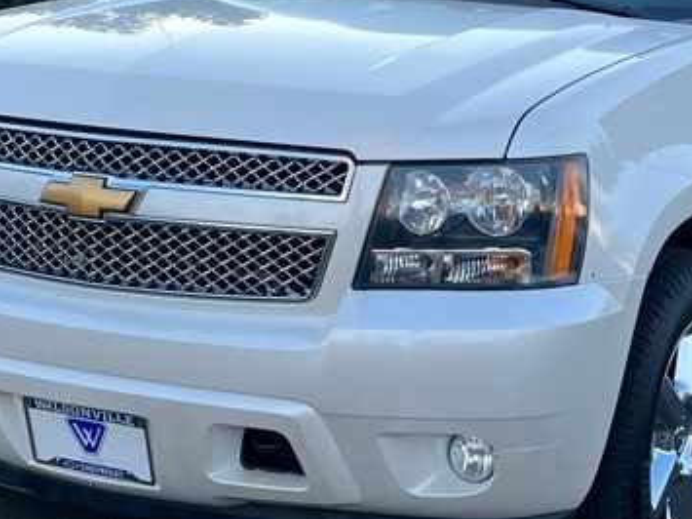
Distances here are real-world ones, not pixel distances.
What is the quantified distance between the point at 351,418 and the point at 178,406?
37 centimetres

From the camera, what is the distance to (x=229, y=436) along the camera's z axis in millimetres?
3624

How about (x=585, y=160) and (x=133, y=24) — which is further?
(x=133, y=24)

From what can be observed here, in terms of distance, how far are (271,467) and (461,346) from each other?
1.74 ft

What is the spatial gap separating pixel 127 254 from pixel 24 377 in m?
0.35

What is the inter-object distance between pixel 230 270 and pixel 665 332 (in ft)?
3.30

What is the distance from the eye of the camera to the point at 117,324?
365cm

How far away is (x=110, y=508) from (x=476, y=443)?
888 mm

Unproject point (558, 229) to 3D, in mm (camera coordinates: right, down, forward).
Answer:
(438, -62, 3549)

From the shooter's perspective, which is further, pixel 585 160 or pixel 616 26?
pixel 616 26

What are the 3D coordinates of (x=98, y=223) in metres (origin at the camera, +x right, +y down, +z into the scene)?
(-0.53, -0.08, 3.71)

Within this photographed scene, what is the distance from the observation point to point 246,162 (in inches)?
141

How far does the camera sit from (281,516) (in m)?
3.73

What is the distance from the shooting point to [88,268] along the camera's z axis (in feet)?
12.3

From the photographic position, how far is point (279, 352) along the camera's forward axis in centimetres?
350

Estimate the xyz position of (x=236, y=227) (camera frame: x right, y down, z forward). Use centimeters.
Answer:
(-22, -7, 358)

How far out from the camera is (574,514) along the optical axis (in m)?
3.77

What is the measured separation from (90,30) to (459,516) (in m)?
1.52

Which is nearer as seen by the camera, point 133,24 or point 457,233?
point 457,233

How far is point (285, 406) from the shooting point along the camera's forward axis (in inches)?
138

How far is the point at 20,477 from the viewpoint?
4.02m
